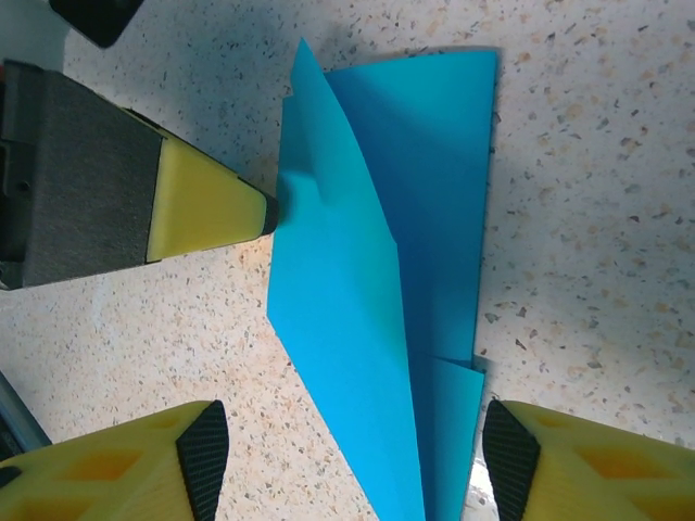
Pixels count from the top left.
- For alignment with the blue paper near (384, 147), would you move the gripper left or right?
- It's right for the blue paper near (384, 147).
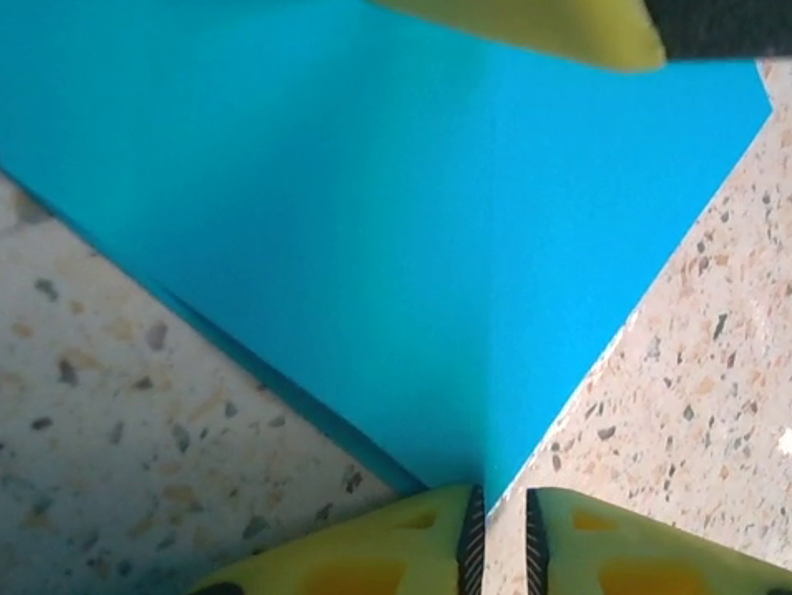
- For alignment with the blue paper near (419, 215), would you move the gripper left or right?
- It's left for the blue paper near (419, 215).
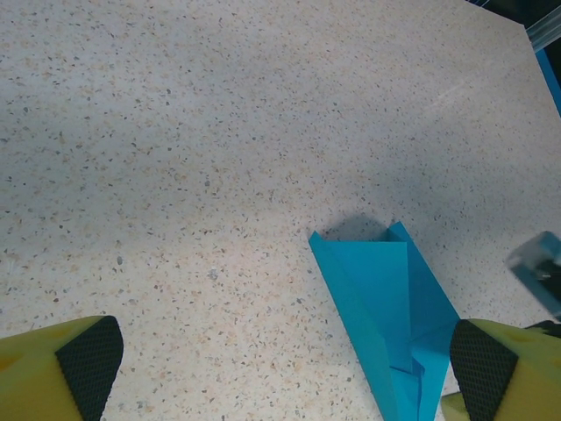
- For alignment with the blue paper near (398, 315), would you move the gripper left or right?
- It's right for the blue paper near (398, 315).
